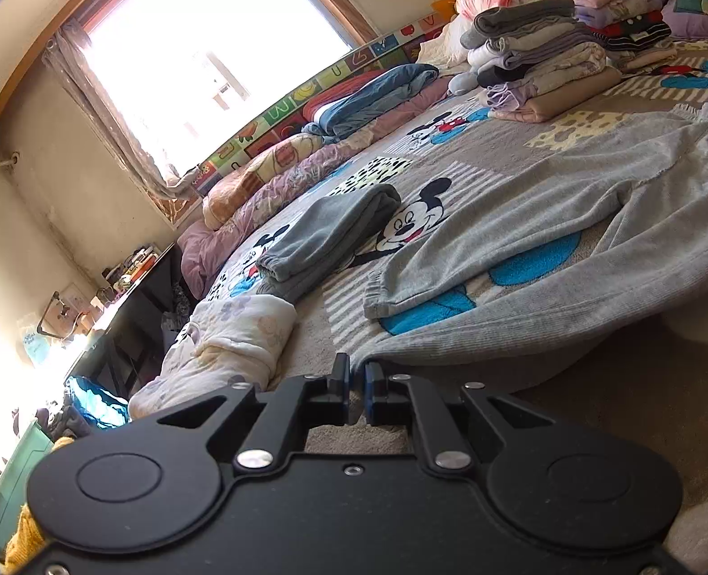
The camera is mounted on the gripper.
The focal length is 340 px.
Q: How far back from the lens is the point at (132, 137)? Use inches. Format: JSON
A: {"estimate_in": 50.8}
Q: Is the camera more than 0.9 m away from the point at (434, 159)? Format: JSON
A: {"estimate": false}
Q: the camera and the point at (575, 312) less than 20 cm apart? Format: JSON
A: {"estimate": true}
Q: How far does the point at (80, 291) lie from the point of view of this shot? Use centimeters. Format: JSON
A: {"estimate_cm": 155.2}
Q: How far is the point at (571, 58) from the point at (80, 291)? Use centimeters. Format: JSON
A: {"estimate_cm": 241.7}
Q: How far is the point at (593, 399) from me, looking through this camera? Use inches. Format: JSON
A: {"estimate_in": 5.7}
